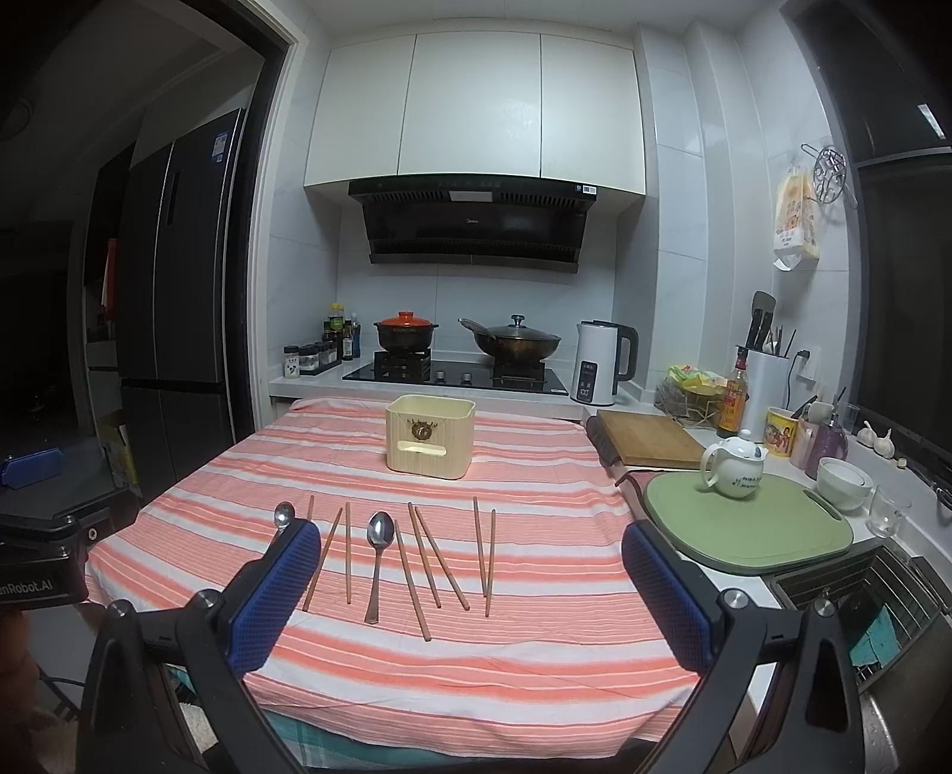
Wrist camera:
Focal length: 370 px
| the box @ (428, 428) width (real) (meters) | 0.167 |
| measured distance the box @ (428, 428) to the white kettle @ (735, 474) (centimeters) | 54.6 |
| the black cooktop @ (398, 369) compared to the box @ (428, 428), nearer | box |
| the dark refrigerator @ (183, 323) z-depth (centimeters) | 103.0 |
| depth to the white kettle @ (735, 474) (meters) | 0.465 |
